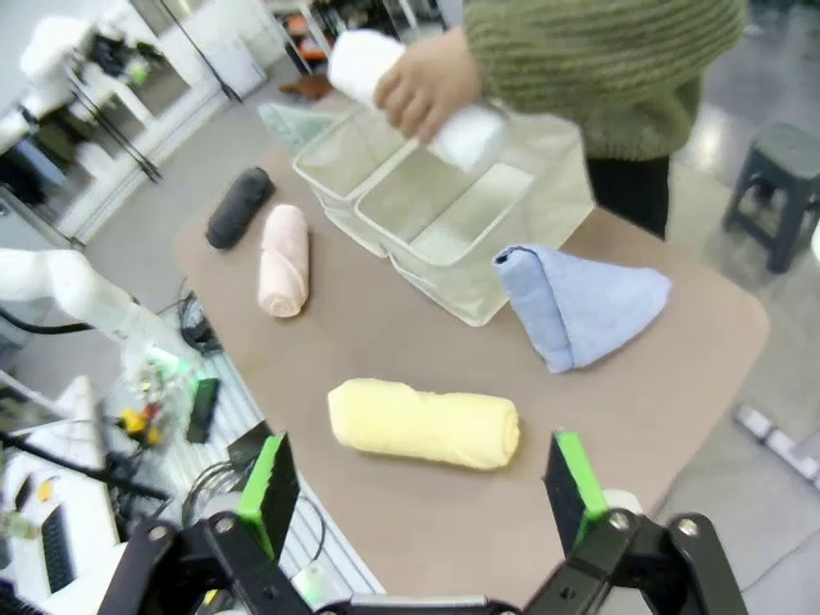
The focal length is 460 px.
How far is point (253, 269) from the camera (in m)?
0.90
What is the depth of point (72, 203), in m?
3.53
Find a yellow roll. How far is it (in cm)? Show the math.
Position in the image: (382, 417)
Edges: (417, 456), (427, 393)
Apparent span = √((427 − 417)² + (456 − 393)²) = 64 px
True span ≈ 7.6 cm
Depth = focal length × true span ÷ apparent span = 460 × 7.6 ÷ 64 = 54.6 cm
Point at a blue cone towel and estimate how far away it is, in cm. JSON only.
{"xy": [579, 308], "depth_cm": 48.3}
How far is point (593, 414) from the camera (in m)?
0.52
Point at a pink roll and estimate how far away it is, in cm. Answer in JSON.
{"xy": [283, 263], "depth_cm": 76.3}
